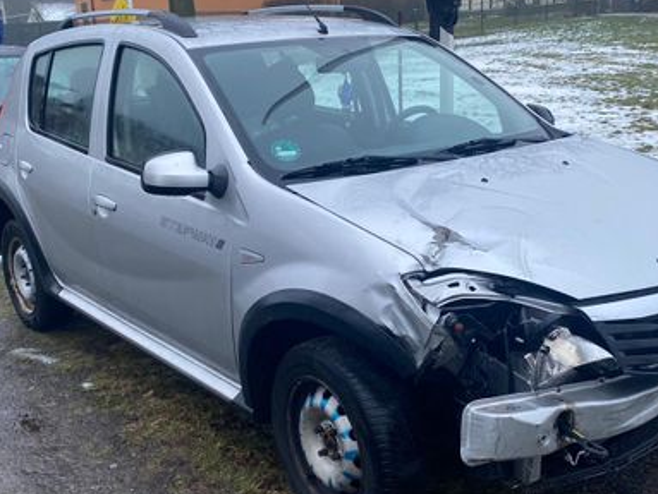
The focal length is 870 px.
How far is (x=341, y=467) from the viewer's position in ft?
10.4

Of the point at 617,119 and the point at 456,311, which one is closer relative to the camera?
the point at 456,311

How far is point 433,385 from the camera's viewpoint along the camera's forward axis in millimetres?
2834

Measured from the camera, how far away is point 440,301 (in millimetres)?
2697

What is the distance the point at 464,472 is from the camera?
10.1 feet

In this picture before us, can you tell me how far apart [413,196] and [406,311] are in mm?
612

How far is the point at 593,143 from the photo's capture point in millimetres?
4132

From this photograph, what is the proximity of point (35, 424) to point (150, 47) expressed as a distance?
195 cm

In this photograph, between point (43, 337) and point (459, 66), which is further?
point (43, 337)

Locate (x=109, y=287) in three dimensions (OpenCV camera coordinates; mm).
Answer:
(-1107, 205, 4421)

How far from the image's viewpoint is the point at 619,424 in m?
2.75

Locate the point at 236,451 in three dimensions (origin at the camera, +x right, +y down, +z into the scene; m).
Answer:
(-0.43, 0.94, 3.99)

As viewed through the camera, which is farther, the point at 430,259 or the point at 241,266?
the point at 241,266

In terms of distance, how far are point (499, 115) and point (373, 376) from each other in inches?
74.6

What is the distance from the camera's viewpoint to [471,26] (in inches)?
1535

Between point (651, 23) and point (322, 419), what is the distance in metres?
32.0

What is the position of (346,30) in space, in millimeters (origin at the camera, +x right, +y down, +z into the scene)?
(87, -1090, 4443)

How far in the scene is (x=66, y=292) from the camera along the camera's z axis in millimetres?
5015

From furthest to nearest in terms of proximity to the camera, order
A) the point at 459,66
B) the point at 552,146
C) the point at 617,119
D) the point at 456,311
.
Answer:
the point at 617,119
the point at 459,66
the point at 552,146
the point at 456,311

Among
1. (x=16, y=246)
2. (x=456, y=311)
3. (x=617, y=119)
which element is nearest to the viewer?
(x=456, y=311)

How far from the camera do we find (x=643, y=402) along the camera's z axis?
2.78 metres

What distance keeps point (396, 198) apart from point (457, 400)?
799 millimetres

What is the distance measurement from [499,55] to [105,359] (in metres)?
20.0
